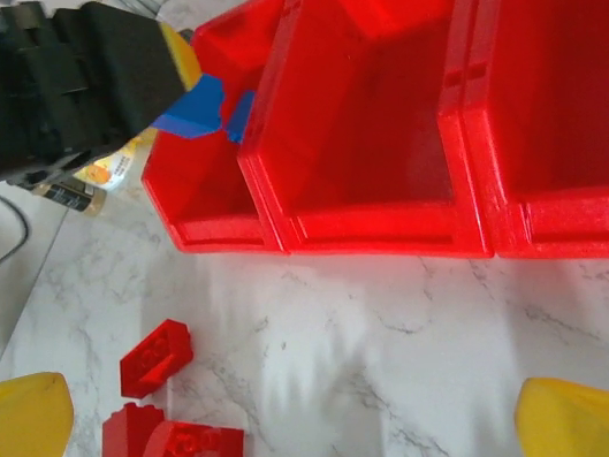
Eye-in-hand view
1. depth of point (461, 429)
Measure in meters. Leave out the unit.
0.20
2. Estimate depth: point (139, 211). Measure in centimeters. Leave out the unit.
49
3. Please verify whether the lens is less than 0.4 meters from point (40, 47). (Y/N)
Y
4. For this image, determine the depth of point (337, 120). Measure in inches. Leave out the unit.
12
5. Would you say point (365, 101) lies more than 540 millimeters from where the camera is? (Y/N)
N
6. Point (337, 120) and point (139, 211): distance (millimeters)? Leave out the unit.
286
